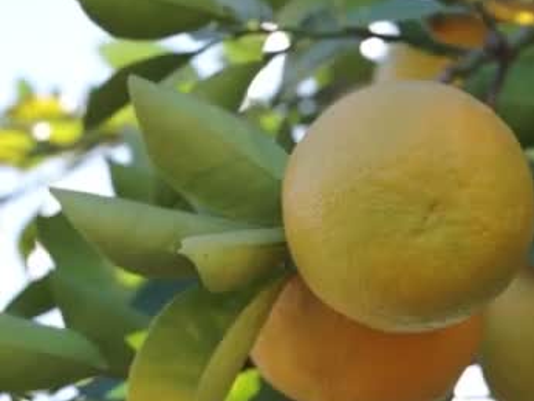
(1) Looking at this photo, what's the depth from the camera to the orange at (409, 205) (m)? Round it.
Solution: 0.68 m.
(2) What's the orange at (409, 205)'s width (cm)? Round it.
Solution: 7 cm.
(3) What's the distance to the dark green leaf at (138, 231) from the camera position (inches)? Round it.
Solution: 28 in.
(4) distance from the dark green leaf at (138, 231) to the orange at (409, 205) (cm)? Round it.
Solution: 9 cm.
